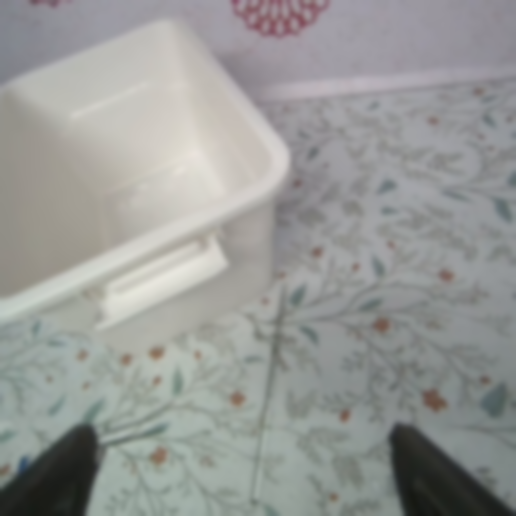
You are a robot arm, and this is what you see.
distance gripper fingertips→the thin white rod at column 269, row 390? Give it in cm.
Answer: 22.1
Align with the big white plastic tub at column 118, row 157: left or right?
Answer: left
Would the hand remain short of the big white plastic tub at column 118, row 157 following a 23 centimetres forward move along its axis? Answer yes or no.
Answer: yes
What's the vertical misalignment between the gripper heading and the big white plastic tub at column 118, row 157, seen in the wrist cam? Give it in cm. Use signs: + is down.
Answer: -1.9
